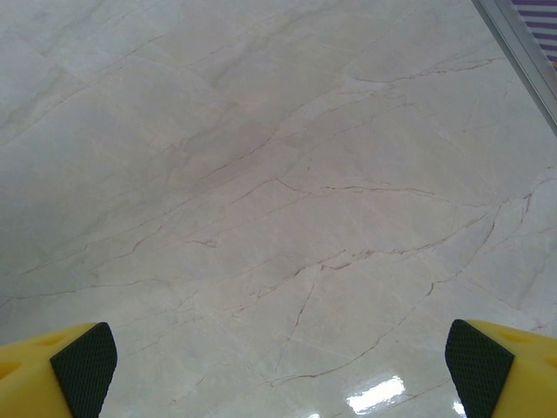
the metal frame rail distance from lens - 10 inches.
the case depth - Not in frame.
